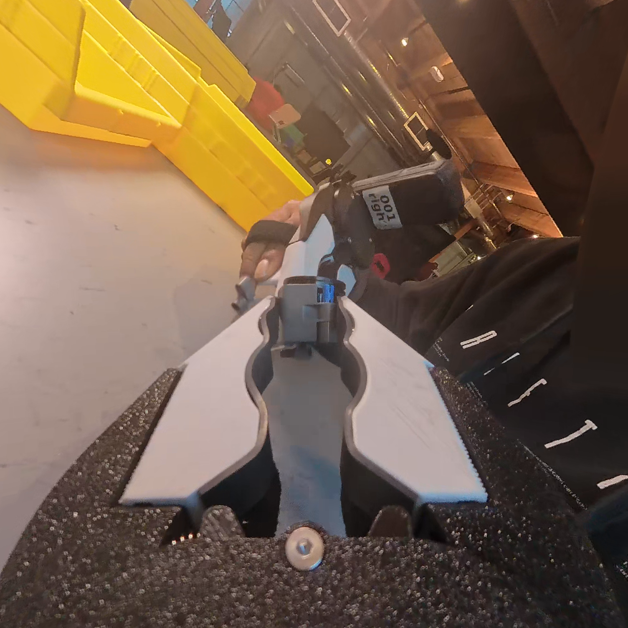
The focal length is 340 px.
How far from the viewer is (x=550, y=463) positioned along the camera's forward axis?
0.731 feet

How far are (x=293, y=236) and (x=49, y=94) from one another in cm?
21.6

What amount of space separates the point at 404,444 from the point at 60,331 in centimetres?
18.1

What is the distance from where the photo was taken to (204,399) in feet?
0.27

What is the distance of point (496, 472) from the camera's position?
6.6 centimetres

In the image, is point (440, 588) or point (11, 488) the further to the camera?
point (11, 488)

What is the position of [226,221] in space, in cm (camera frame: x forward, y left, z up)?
(49.2, 12.6, 13.0)

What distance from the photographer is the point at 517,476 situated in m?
0.07

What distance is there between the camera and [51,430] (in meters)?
0.14

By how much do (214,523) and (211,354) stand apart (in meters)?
0.05

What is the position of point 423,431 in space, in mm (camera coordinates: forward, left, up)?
(75, -25, -27)

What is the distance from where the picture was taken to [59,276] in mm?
196

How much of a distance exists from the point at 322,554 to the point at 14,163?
1.030ft

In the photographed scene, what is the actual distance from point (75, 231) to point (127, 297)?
60 millimetres

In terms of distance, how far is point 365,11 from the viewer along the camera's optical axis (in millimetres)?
4997

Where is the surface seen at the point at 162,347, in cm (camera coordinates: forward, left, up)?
(21.6, 9.8, -2.3)

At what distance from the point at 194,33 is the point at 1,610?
1084mm

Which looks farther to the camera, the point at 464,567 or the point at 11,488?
the point at 11,488

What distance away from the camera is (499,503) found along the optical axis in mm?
60

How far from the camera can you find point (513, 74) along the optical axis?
11.645 ft
